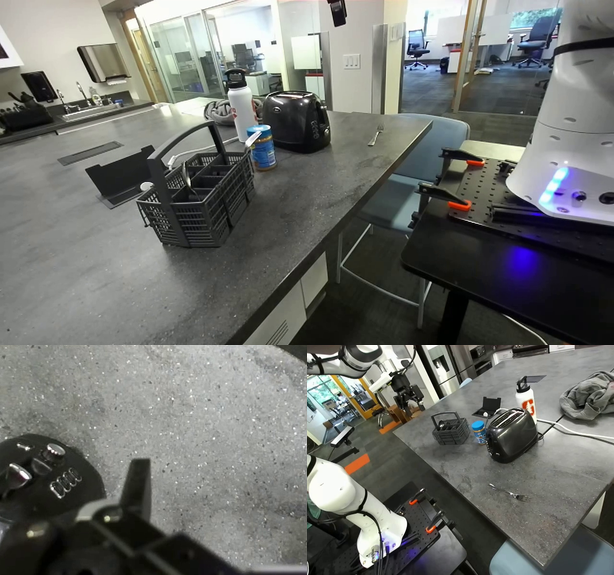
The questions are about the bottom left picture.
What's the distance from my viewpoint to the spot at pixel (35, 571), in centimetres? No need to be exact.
10 centimetres
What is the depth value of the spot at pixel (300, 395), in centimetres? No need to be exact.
50 centimetres
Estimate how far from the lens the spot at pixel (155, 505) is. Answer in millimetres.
583 millimetres
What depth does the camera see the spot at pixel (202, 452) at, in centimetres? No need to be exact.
55 centimetres
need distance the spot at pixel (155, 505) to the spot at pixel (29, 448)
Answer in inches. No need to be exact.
7 inches
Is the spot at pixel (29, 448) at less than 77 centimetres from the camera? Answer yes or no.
yes
